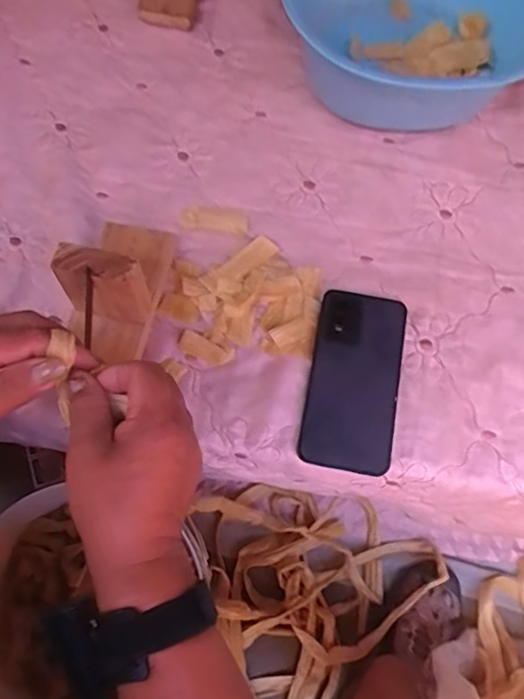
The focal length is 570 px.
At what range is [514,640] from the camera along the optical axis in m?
0.787

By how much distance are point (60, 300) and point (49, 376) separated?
26.3cm

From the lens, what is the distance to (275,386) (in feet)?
1.677

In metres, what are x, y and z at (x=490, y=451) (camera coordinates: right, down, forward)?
(0.194, 0.089, 0.503)

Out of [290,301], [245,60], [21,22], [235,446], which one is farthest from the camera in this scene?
[21,22]

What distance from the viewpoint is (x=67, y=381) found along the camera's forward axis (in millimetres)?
357

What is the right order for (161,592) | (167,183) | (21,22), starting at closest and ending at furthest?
(161,592) < (167,183) < (21,22)

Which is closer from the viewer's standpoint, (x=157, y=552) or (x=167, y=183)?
(x=157, y=552)

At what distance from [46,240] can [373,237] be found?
0.325m

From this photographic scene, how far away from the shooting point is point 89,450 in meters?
0.315

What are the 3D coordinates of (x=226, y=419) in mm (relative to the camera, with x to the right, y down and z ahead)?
(-32, 62, 499)

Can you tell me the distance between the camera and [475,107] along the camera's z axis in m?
0.608

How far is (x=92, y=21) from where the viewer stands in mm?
682

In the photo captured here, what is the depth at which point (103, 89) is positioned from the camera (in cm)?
66.0

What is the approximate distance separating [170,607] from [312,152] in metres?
0.470

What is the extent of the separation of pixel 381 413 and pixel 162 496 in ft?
0.795

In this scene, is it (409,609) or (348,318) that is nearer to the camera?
(348,318)

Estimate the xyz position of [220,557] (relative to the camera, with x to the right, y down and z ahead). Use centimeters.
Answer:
(-6.2, 30.8, 82.3)

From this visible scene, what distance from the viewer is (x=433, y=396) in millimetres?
519

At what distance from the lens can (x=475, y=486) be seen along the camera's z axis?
1.633 feet

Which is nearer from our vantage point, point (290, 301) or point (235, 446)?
point (235, 446)

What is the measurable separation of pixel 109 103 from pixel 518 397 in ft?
1.706

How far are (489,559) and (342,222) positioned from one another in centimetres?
54.1
